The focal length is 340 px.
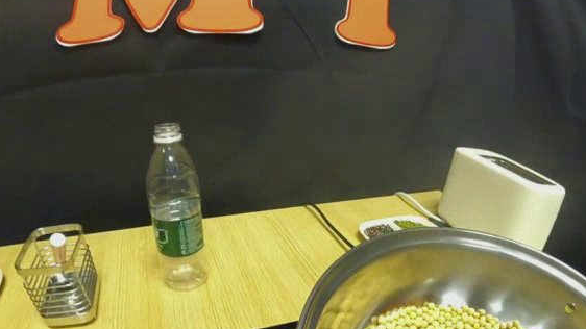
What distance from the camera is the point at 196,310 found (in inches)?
13.60

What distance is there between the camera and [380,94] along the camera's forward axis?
744 mm

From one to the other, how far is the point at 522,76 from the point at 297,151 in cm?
81.9

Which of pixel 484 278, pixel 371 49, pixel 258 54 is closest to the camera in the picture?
pixel 484 278

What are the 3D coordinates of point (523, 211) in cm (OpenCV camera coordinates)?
(35.7, 5.9, 42.1)

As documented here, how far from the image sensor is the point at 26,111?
47.7 centimetres

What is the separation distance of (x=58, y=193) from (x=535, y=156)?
1.27 metres

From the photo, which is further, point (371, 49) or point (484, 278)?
point (371, 49)

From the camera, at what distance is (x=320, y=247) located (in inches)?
19.89

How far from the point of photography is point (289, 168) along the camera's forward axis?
720 mm

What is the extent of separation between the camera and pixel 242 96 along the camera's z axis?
0.63 metres

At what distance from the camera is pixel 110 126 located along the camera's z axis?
553 mm

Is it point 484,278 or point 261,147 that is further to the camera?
point 261,147

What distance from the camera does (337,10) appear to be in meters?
0.64

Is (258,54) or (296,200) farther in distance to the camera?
(296,200)

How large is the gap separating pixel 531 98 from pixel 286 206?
871 mm

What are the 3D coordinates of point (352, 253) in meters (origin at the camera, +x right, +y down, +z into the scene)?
(0.038, 0.062, 0.199)

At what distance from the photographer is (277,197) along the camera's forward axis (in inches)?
28.77

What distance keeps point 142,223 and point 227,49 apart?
0.43 meters

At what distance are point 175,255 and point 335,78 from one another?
1.700ft

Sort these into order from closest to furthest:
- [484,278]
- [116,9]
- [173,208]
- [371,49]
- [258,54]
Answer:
1. [484,278]
2. [173,208]
3. [116,9]
4. [258,54]
5. [371,49]

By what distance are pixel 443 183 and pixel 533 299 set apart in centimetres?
75.0

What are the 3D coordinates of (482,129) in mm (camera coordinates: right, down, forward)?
(569, -150, 896)
